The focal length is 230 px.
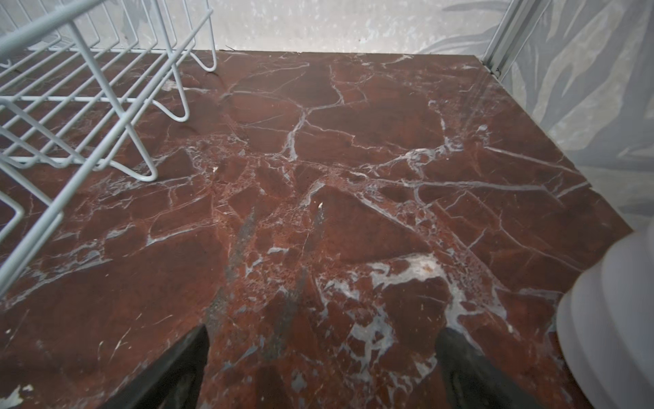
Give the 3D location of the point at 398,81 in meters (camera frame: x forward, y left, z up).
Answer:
(0.309, -0.107, 0.157)

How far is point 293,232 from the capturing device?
0.567 feet

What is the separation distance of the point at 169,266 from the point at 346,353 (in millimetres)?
126

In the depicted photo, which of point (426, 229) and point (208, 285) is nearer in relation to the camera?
point (208, 285)

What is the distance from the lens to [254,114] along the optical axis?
0.846ft

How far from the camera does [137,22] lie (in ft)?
1.169

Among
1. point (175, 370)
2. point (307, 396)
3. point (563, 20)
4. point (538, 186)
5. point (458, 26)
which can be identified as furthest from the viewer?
point (458, 26)

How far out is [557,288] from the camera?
0.502 feet

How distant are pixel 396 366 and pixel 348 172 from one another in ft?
0.457

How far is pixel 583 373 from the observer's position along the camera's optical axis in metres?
0.121

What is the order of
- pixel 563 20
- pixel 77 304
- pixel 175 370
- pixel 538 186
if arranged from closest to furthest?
1. pixel 175 370
2. pixel 77 304
3. pixel 538 186
4. pixel 563 20

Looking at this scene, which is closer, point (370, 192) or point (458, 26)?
point (370, 192)

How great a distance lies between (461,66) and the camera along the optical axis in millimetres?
338

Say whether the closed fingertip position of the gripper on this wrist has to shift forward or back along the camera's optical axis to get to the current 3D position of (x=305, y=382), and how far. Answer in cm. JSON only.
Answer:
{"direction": "forward", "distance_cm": 2.7}

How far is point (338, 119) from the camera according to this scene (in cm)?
25.6

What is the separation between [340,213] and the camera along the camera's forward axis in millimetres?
184

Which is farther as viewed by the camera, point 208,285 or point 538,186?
point 538,186

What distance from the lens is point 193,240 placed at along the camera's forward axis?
0.549 feet

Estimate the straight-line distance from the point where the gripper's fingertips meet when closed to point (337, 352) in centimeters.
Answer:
4.6

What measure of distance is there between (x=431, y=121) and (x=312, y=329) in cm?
23.8

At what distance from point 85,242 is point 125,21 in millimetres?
374

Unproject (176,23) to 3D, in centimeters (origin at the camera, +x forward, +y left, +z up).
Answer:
(35.6, 21.9, 26.5)

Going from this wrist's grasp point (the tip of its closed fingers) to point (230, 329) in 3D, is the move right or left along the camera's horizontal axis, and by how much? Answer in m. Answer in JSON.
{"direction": "left", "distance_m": 0.050}

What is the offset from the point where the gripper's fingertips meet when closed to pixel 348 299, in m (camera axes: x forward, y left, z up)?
(0.052, -0.020, -0.005)

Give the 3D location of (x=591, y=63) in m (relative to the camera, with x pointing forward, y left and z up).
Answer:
(0.273, -0.325, 0.159)

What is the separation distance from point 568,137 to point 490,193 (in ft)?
0.696

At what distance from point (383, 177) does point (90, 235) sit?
0.765 ft
